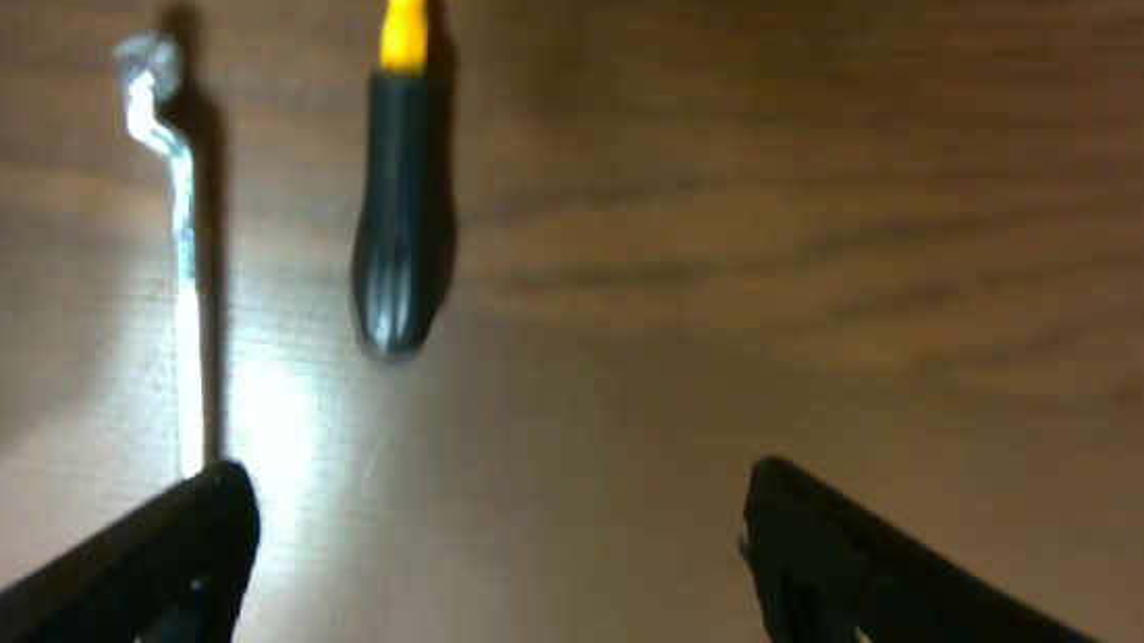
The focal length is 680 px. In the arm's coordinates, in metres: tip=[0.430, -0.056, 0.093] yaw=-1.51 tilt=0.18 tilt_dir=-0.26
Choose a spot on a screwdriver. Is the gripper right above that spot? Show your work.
Screwdriver: pixel (395, 262)
Spot straight below the gripper: (468, 296)
Gap right in the image ≈ -0.019 m
Gap up in the image ≈ 0.015 m
Image right, in the arm's axes = (cos(yaw), sin(yaw)) = (cos(-1.51), sin(-1.51)) = (0.061, -0.998)
Image up, in the arm's axes = (-sin(yaw), cos(yaw)) = (0.998, 0.061)
Move = gap right × image right + gap up × image up = -0.019 × (0.061, -0.998) + 0.015 × (0.998, 0.061) = (0.014, 0.020) m
New position = tip + move = (0.430, -0.056) + (0.014, 0.020) = (0.444, -0.036) m
Distance to move = √(0.014² + 0.020²) = 0.024 m
Lined up (within 0.02 m)? 0.024 ≥ 0.02, so no
